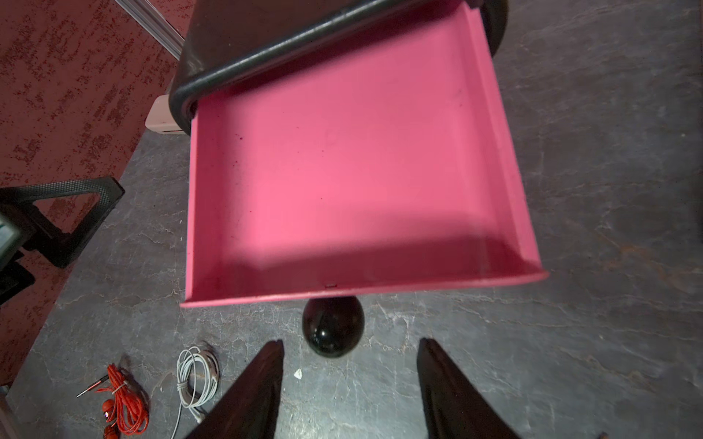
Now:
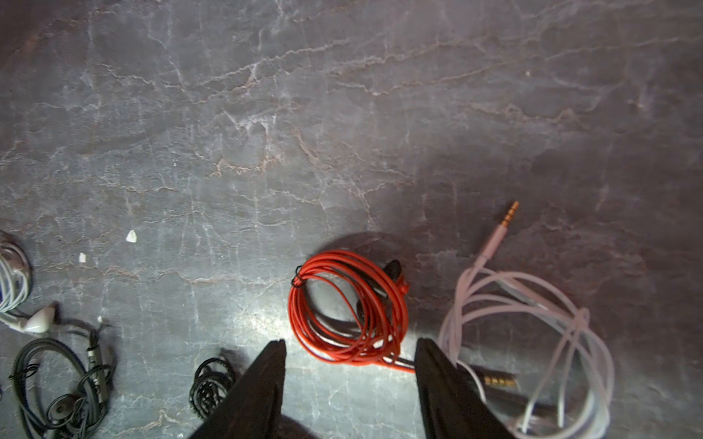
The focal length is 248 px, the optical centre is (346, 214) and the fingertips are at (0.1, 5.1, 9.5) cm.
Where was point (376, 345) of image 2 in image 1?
out of view
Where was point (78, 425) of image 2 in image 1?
out of view
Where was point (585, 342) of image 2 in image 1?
out of view
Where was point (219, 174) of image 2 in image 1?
[370, 346]
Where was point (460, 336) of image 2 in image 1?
out of view
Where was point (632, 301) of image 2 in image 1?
out of view
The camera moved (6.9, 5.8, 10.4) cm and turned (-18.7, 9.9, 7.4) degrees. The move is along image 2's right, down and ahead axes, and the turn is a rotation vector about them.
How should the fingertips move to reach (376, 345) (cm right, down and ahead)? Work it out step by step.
In image 1: out of view, so can't triangulate
Depth by eye ~ 12.4 cm
Right of the camera ~ 1.5 cm
Down from the camera ~ 6.1 cm
Offset = (right, down, depth) - fingertips = (1.5, 6.1, 12.4) - (0.1, 5.1, 9.5) = (1.4, 1.0, 2.9) cm
Would closing now pinch that exact spot? no
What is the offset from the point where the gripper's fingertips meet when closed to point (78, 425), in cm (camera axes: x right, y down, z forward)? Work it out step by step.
In image 1: out of view, so can't triangulate
Depth by eye ~ 17.0 cm
Right of the camera ~ -18.5 cm
Down from the camera ~ 13.6 cm
Offset = (right, down, depth) - fingertips = (-18.5, 13.6, 17.0) - (0.1, 5.1, 9.5) = (-18.6, 8.5, 7.5) cm
Would closing now pinch that exact spot? no
